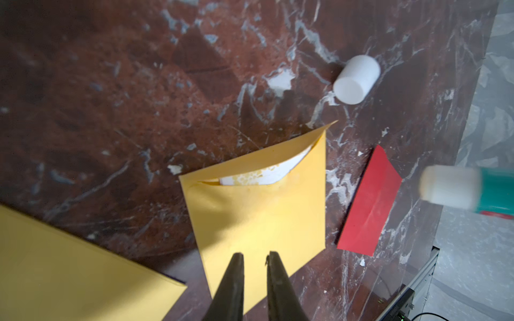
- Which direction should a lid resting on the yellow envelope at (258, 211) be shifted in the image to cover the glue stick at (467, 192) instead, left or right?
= right
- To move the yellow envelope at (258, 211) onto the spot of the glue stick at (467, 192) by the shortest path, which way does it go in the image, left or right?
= right
